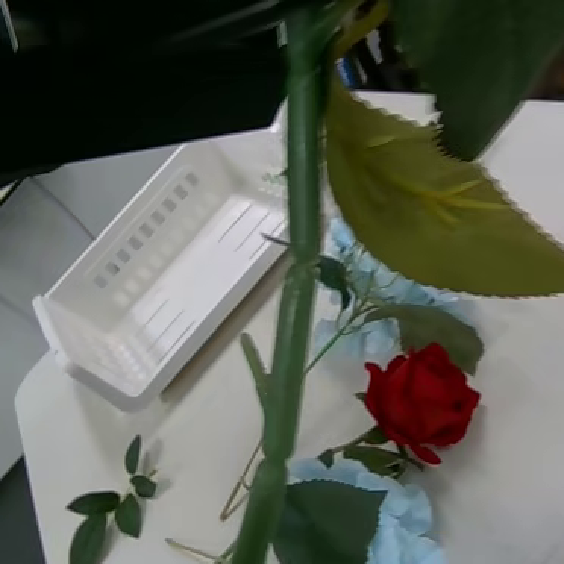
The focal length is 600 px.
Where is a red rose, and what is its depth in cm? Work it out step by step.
Position in the image: (416, 399)
Edge pixels: (390, 361), (455, 442)
Size in pixels = √((455 - 390)² + (442 - 361)²) = 104 px
Actual size ≈ 7.4 cm
Depth = focal length · actual size / size in pixels = 600 · 7.4 / 104 = 42.7 cm
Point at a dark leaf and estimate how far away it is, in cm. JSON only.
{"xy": [88, 543], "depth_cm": 61.8}
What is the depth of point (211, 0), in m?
0.094
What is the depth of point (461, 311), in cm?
51.4
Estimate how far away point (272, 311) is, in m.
0.685
